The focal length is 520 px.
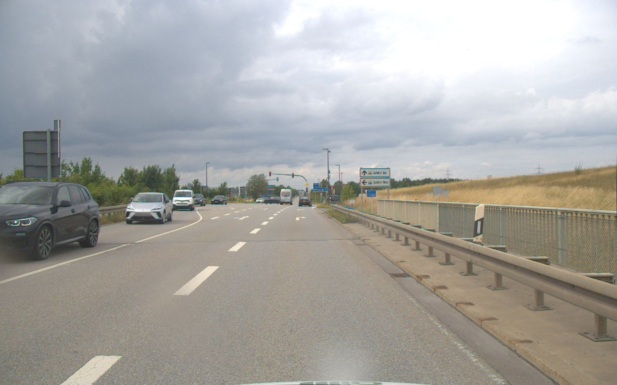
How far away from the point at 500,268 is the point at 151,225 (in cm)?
2165

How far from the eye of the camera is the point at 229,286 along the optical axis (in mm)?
8588

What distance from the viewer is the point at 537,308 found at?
6378 millimetres

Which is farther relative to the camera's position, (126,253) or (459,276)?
(126,253)

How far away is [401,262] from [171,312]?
18.9ft

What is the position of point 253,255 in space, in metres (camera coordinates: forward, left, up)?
(13.07, 1.50, -1.60)

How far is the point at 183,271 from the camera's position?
1029 centimetres

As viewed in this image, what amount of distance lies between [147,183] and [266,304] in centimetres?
7568

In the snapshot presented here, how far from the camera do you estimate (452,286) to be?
8255 millimetres

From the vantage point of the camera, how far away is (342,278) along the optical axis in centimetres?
960

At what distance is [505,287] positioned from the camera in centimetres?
772

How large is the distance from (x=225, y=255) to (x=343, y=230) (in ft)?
34.1

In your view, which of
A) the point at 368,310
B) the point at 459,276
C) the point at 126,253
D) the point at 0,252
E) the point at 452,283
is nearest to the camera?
the point at 368,310

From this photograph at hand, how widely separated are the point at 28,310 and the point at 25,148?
2937 centimetres

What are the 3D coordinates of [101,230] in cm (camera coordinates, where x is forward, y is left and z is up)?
(1525, 623, -115)

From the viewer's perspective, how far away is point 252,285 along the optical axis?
29.0ft

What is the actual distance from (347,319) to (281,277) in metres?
3.37

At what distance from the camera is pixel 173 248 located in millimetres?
14744

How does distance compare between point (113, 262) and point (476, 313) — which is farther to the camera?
point (113, 262)

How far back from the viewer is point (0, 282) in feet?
29.2

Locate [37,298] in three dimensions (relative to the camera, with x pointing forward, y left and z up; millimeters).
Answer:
(7500, 3997, -1509)

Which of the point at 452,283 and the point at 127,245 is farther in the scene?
the point at 127,245

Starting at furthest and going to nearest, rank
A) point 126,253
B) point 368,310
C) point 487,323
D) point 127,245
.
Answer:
1. point 127,245
2. point 126,253
3. point 368,310
4. point 487,323
